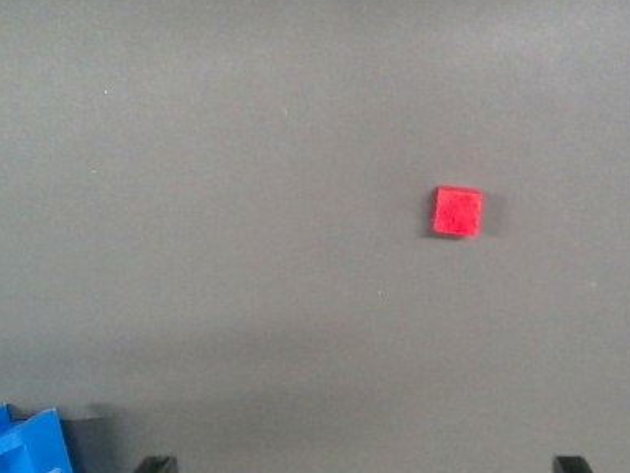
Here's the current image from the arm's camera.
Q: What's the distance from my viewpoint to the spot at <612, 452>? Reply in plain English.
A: Maybe 21.9 inches.
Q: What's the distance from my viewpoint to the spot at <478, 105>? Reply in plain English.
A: Maybe 20.8 inches.
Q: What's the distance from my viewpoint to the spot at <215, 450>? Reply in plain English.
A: Maybe 24.1 inches.
